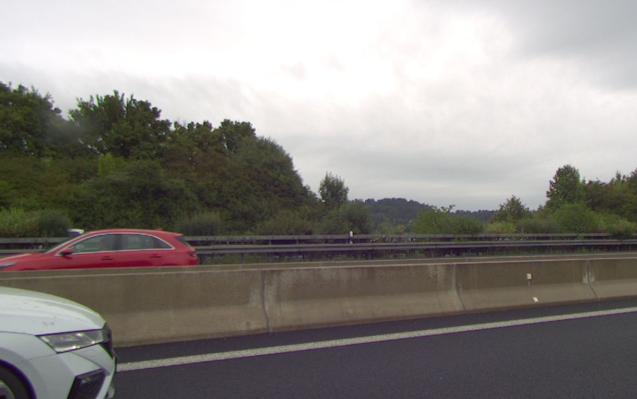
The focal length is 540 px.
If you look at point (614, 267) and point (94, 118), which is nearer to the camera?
point (614, 267)

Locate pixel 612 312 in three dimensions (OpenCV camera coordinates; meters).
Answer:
(4.88, 1.80, 8.79)

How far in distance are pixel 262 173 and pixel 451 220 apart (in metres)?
24.6

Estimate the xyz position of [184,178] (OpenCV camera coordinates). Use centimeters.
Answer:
(-1108, -166, 4576)

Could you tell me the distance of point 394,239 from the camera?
2751cm

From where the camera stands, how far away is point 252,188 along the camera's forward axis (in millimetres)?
49802

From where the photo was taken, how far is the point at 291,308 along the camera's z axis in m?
7.55

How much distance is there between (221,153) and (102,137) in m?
10.2

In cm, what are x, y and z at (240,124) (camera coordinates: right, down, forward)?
(-804, -739, 5715)

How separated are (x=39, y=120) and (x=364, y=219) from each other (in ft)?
107

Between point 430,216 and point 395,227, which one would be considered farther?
point 430,216

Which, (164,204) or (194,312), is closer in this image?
(194,312)

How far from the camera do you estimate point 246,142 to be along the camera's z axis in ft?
177

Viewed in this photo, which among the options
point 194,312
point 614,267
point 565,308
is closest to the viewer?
point 194,312

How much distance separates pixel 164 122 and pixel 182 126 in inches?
210

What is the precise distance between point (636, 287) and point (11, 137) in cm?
4521

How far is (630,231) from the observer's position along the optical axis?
123 ft

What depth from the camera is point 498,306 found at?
363 inches

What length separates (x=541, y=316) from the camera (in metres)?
8.34

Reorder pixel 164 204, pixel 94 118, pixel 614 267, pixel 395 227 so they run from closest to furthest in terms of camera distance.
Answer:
pixel 614 267 < pixel 395 227 < pixel 164 204 < pixel 94 118

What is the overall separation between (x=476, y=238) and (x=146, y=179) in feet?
81.6

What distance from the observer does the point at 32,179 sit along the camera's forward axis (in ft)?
135

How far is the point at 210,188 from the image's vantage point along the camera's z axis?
47.1 metres
